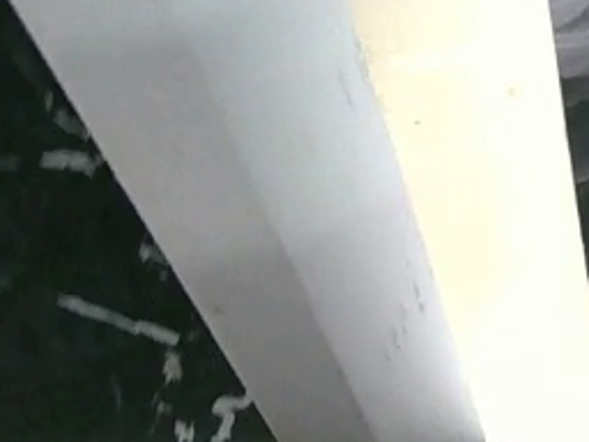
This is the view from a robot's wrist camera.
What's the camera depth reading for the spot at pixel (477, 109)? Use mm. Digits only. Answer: 117
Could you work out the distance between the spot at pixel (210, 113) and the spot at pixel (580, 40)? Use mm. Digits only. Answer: 46
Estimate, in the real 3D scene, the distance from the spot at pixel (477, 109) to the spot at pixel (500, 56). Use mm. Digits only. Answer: 7
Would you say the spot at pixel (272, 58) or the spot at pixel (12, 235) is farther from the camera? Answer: spot at pixel (12, 235)
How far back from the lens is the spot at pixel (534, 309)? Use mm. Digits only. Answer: 140
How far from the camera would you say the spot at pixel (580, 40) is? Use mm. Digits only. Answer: 115
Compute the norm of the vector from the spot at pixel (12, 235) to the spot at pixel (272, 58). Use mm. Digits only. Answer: 42
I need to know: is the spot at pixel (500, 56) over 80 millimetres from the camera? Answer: yes
